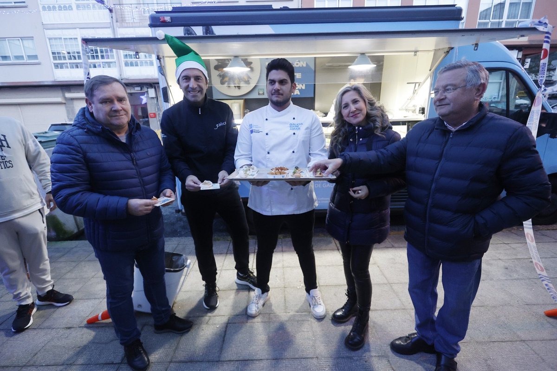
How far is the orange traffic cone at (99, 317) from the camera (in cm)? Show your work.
Endpoints: (86, 321), (109, 315)
True span ≈ 22.4 cm
Apparent span = √((109 - 86)² + (321 - 315)²) = 24 px
Focal length ≈ 270 px
Depth = focal length · true span / apparent span = 270 · 22.4 / 24 = 252.0 cm
